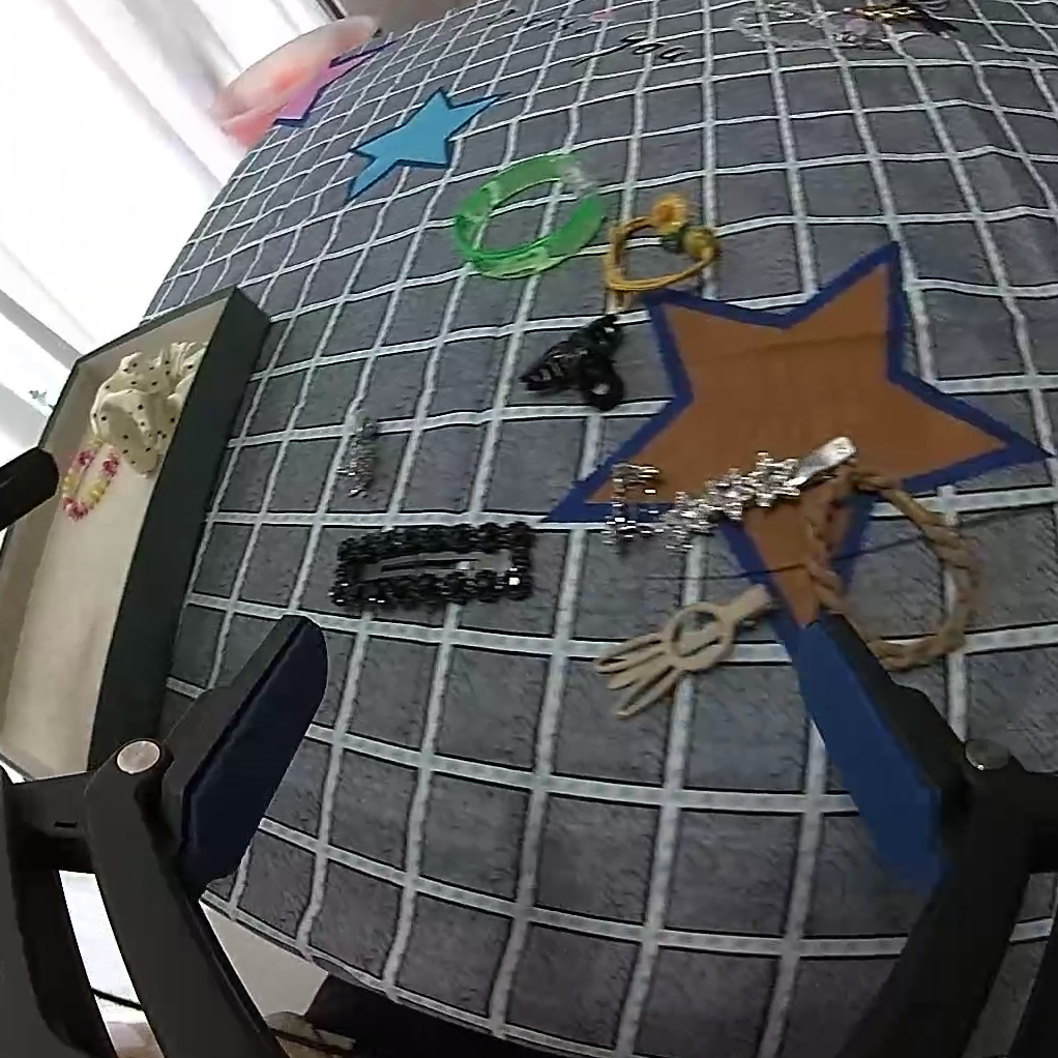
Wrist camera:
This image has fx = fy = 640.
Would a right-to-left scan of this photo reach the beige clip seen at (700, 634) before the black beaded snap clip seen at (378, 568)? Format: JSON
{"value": "yes"}
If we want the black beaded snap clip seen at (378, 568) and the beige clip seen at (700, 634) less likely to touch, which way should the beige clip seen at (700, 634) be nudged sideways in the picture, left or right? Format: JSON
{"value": "right"}
